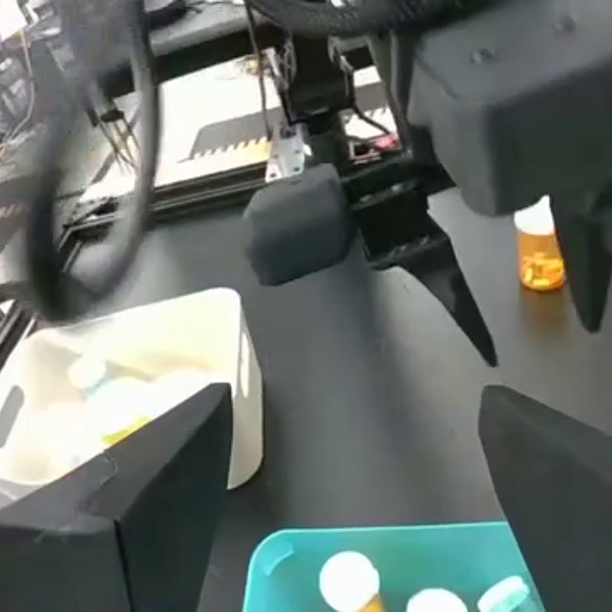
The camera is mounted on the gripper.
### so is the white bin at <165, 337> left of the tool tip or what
Yes

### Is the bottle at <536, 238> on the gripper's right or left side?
Right

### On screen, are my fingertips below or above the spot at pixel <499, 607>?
Above

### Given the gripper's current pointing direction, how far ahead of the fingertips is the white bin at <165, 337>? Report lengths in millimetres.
330 mm

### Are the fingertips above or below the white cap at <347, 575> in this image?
Above

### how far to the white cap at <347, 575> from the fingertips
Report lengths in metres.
0.202 m

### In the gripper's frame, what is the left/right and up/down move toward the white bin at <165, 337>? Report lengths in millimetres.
Left: 132 mm and down: 123 mm

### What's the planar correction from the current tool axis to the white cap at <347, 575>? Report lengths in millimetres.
Right: 9 mm and down: 164 mm

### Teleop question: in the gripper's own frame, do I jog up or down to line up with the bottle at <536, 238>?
Down

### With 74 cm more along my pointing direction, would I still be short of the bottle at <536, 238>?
No

